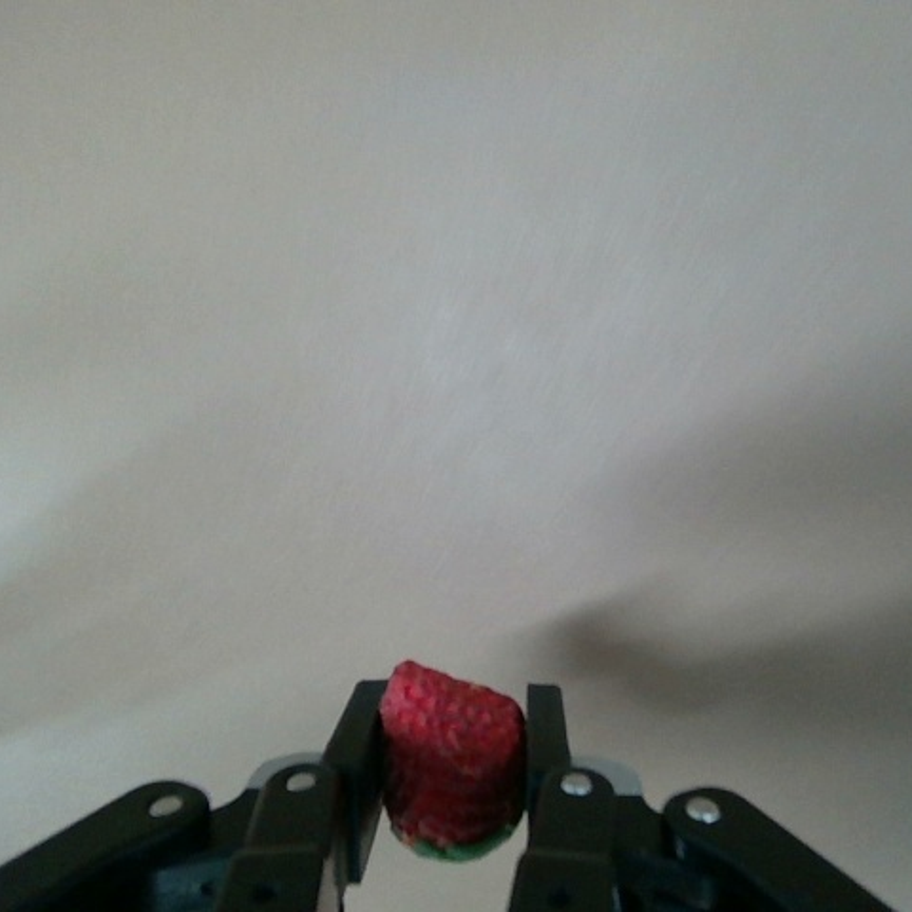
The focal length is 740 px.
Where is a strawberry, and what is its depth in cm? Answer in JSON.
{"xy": [456, 732], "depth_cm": 13.2}
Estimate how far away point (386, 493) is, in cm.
21.6
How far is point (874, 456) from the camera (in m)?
0.177
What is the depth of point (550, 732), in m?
0.135
